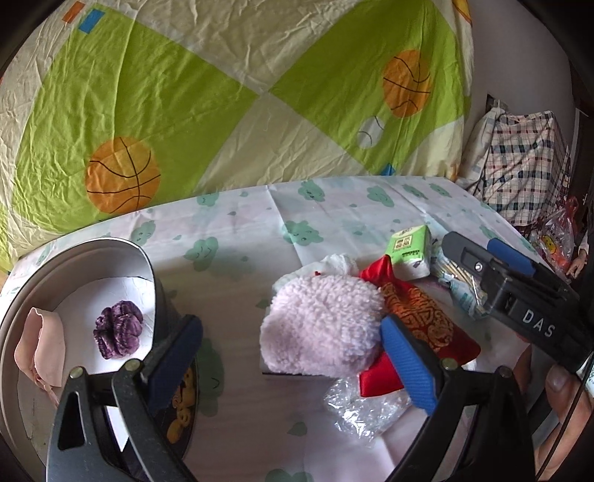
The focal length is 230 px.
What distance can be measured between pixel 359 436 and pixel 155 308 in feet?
0.536

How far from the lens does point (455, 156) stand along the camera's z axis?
40.9 centimetres

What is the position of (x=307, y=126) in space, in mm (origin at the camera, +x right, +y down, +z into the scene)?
(30, -222, 353)

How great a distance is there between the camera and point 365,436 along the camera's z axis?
11.4 cm

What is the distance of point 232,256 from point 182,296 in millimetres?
75

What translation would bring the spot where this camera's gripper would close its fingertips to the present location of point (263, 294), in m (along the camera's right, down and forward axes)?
(-0.026, 0.005, 0.087)

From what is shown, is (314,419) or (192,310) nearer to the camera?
(314,419)

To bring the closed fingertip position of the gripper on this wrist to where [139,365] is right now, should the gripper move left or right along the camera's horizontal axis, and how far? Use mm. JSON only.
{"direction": "left", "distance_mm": 57}

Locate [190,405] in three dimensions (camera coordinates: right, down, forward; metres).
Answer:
(-0.070, 0.107, 0.121)

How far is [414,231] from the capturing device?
0.224 metres

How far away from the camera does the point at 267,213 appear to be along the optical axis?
329mm

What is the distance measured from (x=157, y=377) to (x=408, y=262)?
0.211 m

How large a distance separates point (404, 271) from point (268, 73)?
0.322m

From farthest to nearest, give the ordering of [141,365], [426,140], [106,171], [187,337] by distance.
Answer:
1. [426,140]
2. [106,171]
3. [187,337]
4. [141,365]

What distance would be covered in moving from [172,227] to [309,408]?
0.989 feet

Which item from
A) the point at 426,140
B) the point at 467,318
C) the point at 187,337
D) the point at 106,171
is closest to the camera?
the point at 187,337

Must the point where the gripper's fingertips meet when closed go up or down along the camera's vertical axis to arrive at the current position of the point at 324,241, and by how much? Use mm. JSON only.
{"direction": "up", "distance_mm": 49}

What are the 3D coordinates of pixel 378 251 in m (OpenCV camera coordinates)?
(0.107, -0.002, 0.262)

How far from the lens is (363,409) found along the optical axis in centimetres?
12.0

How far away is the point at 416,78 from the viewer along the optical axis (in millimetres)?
303

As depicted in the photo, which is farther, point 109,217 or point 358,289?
point 109,217

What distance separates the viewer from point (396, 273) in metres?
0.206

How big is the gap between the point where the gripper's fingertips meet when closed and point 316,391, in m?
0.072

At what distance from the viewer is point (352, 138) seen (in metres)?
0.384

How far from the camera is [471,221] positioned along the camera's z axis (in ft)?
1.065

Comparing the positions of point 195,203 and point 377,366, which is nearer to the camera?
point 377,366

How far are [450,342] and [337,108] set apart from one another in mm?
394
